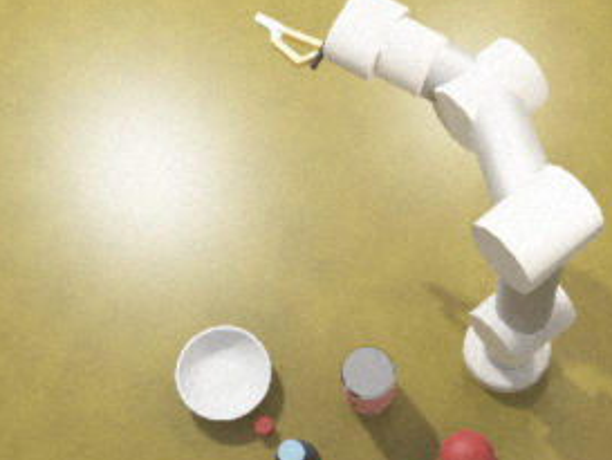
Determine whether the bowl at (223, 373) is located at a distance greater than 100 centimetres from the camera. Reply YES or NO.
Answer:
YES
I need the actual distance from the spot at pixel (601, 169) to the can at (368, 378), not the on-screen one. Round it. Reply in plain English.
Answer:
approx 50 centimetres
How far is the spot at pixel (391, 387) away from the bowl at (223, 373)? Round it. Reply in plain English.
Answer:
I'd say 26 centimetres.
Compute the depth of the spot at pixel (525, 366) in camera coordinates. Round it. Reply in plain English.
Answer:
It's roughly 141 centimetres from the lens.
